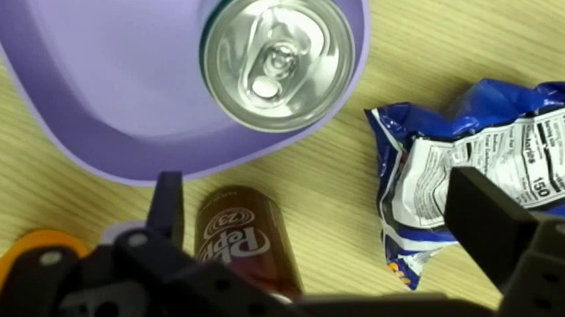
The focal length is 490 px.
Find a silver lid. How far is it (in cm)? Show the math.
Location: (276, 46)
Endpoints: (201, 55), (354, 55)
Size in pixels = 354 - 201 = 153 px
Actual size ≈ 5.3 cm
Depth = focal length × actual size / size in pixels = 490 × 5.3 / 153 = 17.0 cm
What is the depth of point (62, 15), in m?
0.27
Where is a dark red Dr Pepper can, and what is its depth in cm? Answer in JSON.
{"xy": [241, 235], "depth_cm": 24.8}
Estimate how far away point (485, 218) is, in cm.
13.8
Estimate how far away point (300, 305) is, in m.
0.10
